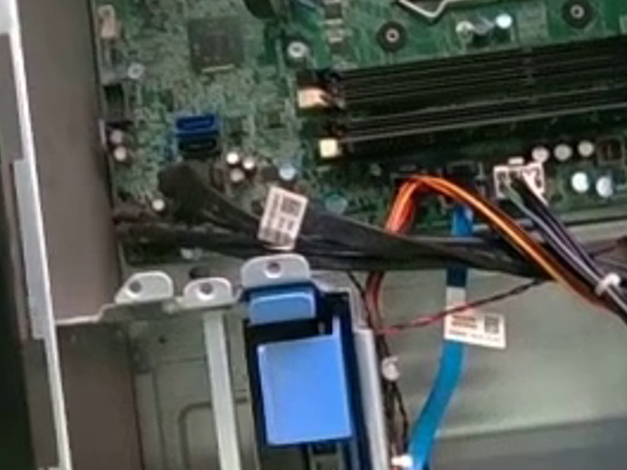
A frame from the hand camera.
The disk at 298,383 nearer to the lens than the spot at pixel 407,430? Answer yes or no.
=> Yes
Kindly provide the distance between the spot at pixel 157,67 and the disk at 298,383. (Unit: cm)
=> 19.4
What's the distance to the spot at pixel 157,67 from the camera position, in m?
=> 0.391
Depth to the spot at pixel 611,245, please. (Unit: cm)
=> 38.2
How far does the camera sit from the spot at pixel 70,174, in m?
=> 0.347
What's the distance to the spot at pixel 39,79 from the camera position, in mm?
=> 332
